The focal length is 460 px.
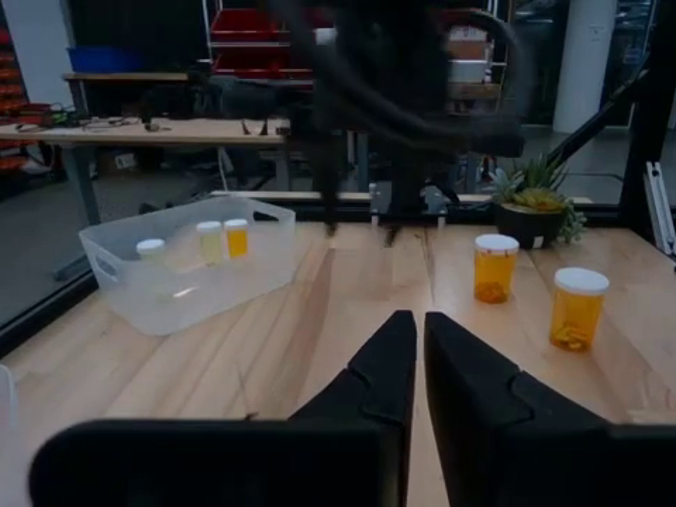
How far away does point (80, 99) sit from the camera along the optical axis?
16.858 ft

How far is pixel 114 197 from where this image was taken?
4243 millimetres

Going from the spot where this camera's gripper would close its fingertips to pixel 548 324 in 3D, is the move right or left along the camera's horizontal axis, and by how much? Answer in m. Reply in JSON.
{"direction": "right", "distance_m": 0.193}

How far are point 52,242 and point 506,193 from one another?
140.47 inches

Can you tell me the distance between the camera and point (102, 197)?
4.244m

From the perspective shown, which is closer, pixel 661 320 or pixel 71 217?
pixel 661 320

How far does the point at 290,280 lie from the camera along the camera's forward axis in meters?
0.562

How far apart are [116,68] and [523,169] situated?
547.3cm

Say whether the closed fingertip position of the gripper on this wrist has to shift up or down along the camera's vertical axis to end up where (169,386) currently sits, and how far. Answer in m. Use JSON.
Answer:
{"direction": "down", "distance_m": 0.088}

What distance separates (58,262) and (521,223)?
3.197 meters

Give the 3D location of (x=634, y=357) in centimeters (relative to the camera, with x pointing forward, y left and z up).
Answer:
(38.7, -27.0, -9.4)

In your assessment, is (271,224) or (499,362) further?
(271,224)

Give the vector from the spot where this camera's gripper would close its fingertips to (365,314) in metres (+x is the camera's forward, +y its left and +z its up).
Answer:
(0.370, -0.009, -0.044)

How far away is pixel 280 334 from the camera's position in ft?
1.473

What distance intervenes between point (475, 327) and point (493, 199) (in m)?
0.277

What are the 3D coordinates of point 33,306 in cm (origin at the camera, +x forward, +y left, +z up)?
(50.8, 31.8, -5.6)

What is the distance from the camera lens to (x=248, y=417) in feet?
1.130

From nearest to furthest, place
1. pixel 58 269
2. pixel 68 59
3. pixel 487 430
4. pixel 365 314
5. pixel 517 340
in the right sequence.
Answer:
pixel 487 430 < pixel 517 340 < pixel 365 314 < pixel 58 269 < pixel 68 59

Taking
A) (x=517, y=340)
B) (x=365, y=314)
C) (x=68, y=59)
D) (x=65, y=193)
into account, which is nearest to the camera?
(x=517, y=340)

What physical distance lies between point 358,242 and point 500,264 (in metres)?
0.250

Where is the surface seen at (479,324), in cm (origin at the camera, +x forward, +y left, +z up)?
(45.0, -14.4, -7.2)

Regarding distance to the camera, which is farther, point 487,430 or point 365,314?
point 365,314

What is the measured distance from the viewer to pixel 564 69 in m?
4.870

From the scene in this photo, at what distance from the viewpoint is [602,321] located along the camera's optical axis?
1.460 ft

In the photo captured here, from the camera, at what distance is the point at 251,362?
409mm

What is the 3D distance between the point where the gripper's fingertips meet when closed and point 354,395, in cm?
4.6

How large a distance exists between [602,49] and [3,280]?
5.768m
